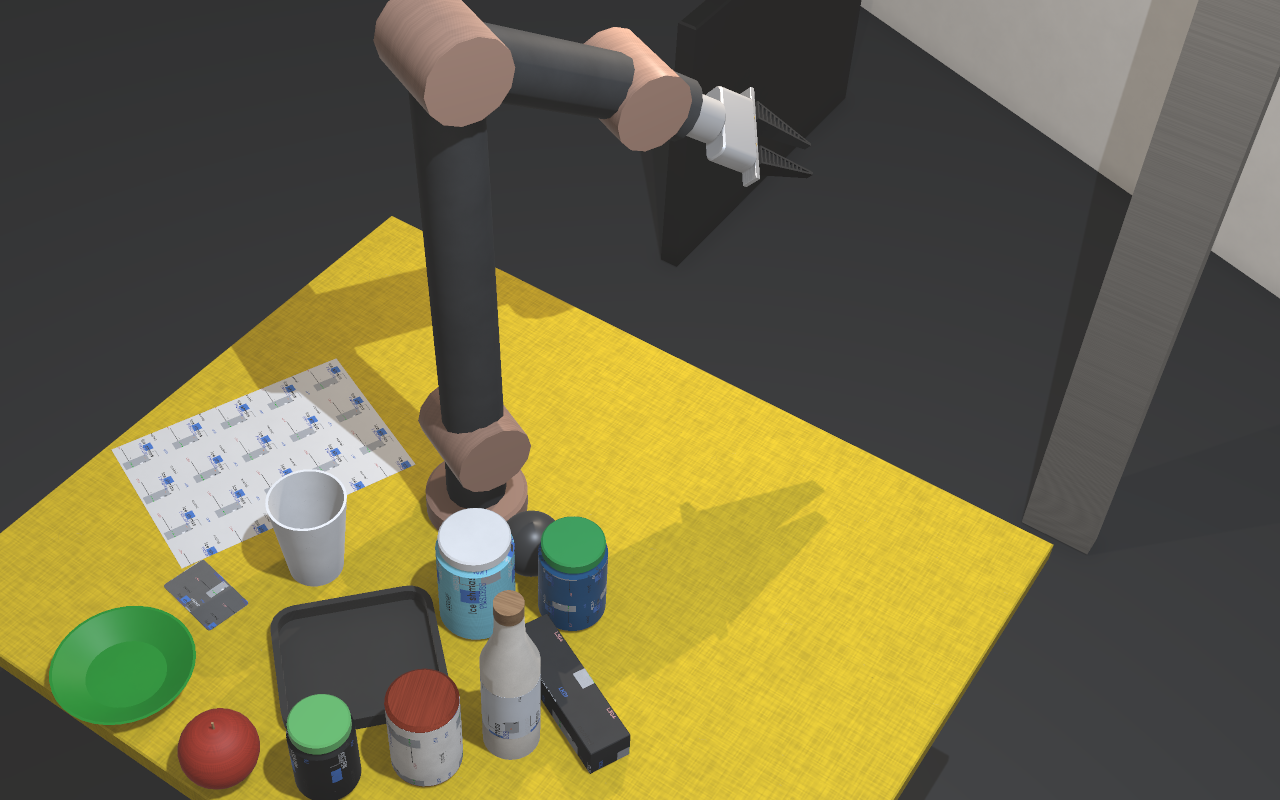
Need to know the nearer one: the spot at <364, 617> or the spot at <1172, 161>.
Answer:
the spot at <364, 617>
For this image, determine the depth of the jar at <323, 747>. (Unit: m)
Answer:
approx. 1.6 m
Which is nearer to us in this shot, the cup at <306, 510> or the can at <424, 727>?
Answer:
the can
